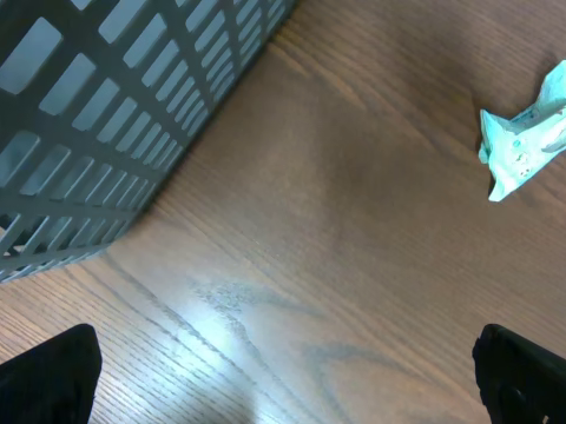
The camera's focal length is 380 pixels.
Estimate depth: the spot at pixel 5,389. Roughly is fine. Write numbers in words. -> sixty-four millimetres
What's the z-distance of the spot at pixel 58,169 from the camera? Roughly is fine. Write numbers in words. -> one hundred seventy-three millimetres
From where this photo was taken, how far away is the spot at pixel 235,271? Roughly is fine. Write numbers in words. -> three hundred forty-seven millimetres
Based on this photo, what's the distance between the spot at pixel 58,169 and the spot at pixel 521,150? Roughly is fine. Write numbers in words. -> three hundred twenty-nine millimetres
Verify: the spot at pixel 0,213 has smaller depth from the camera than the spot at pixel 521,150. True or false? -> true
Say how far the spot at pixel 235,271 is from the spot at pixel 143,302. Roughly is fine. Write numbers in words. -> eighty-nine millimetres
